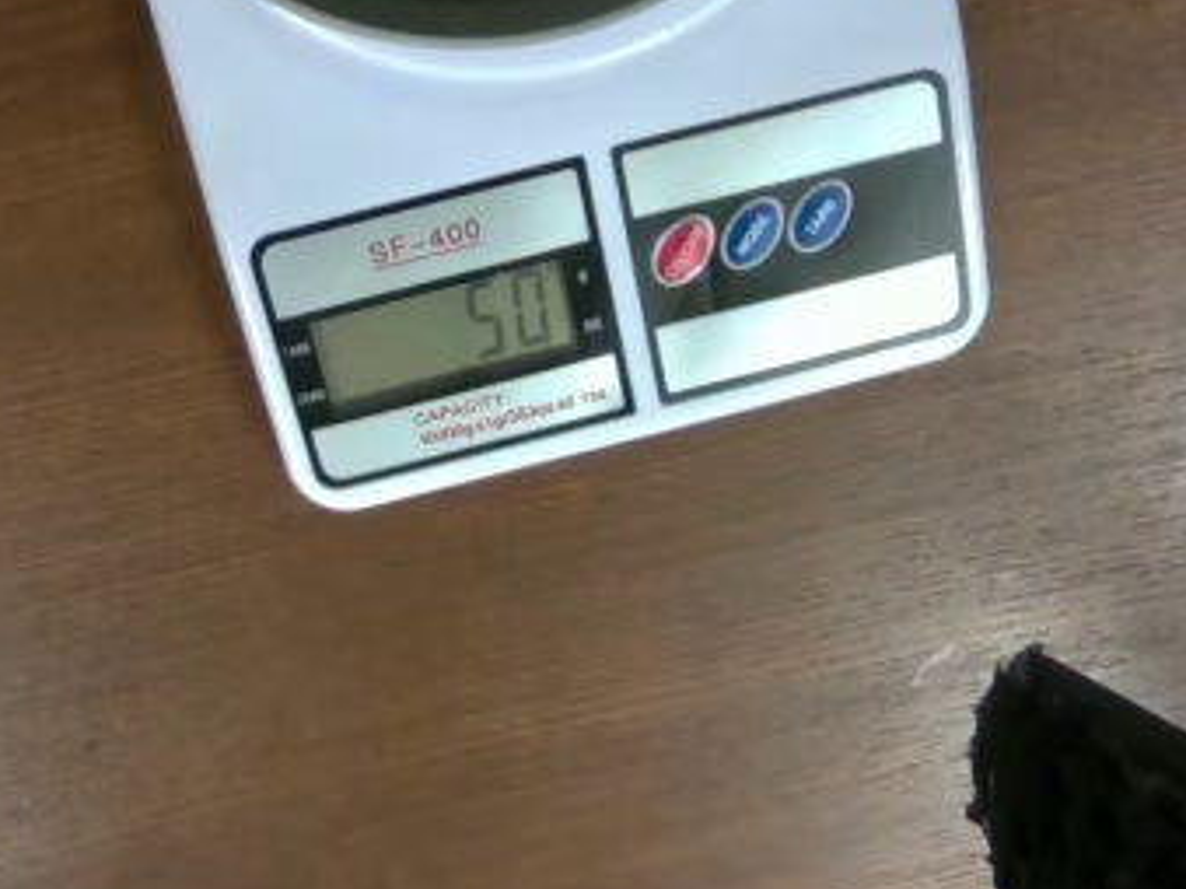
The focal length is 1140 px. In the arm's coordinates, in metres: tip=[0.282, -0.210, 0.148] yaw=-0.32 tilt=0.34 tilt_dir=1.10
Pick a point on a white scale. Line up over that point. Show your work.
White scale: pixel (617, 239)
Where the gripper would land: (425, 388)
Gap right in the image ≈ 0.038 m
Gap up in the image ≈ 0.032 m
Image right, in the arm's axes = (cos(yaw), sin(yaw)) = (cos(-0.32), sin(-0.32)) = (0.949, -0.315)
Image up, in the arm's axes = (-sin(yaw), cos(yaw)) = (0.315, 0.949)
Move = gap right * image right + gap up * image up = 0.038 * (0.949, -0.315) + 0.032 * (0.315, 0.949) = (0.046, 0.018) m
Target = tip + move = (0.282, -0.210) + (0.046, 0.018) = (0.328, -0.192) m
Distance to move = sqrt(0.046^2 + 0.018^2) = 0.049 m
Already lined up (within 0.02 m)? 0.049 >= 0.02, so no
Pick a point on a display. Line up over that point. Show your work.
Display: pixel (491, 320)
Where the gripper would land: (425, 388)
Gap right in the image ≈ 0.013 m
Gap up in the image ≈ 0.015 m
Image right, in the arm's axes = (cos(yaw), sin(yaw)) = (cos(-0.32), sin(-0.32)) = (0.949, -0.315)
Image up, in the arm's axes = (-sin(yaw), cos(yaw)) = (0.315, 0.949)
Move = gap right * image right + gap up * image up = 0.013 * (0.949, -0.315) + 0.015 * (0.315, 0.949) = (0.017, 0.010) m
Target = tip + move = (0.282, -0.210) + (0.017, 0.010) = (0.299, -0.200) m
Distance to move = sqrt(0.017^2 + 0.010^2) = 0.01972 m
Already lined up (within 0.02 m)? 0.01972 < 0.02, so yes
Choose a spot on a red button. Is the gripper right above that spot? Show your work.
Red button: pixel (687, 239)
Where the gripper would land: (425, 388)
Gap right in the image ≈ 0.053 m
Gap up in the image ≈ 0.031 m
Image right, in the arm's axes = (cos(yaw), sin(yaw)) = (cos(-0.32), sin(-0.32)) = (0.949, -0.315)
Image up, in the arm's axes = (-sin(yaw), cos(yaw)) = (0.315, 0.949)
Move = gap right * image right + gap up * image up = 0.053 * (0.949, -0.315) + 0.031 * (0.315, 0.949) = (0.060, 0.013) m
Target = tip + move = (0.282, -0.210) + (0.060, 0.013) = (0.342, -0.197) m
Distance to move = sqrt(0.060^2 + 0.013^2) = 0.061 m
Lined up (within 0.02 m)? 0.061 >= 0.02, so no
